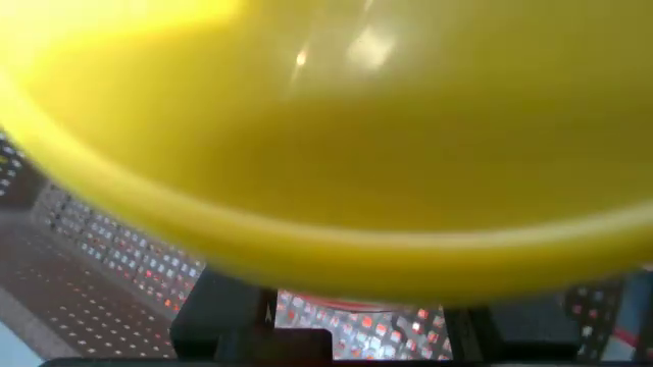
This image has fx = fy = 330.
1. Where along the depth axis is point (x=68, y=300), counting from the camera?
I'd say 10.3 inches.
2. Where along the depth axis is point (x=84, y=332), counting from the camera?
I'd say 9.3 inches.
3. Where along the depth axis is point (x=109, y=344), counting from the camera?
I'd say 9.2 inches.
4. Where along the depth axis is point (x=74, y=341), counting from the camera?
I'd say 9.0 inches.
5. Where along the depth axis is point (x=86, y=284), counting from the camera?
I'd say 11.0 inches.
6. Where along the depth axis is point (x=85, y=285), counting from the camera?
I'd say 11.0 inches.
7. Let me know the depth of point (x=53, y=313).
Roughly 9.7 inches.
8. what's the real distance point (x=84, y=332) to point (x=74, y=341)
Roughly 0.3 inches.
